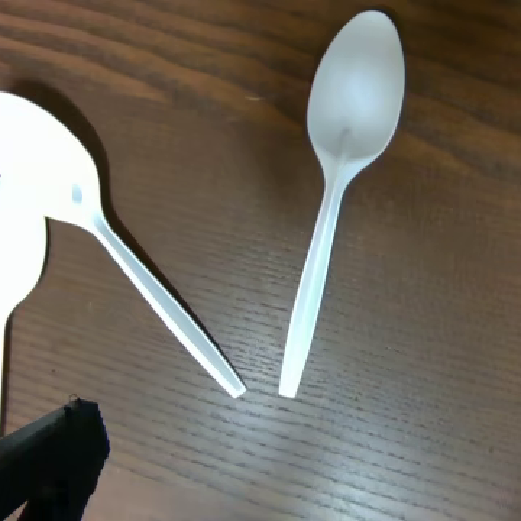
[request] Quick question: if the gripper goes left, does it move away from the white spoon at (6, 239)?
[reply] no
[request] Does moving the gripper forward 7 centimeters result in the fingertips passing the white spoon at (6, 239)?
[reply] no
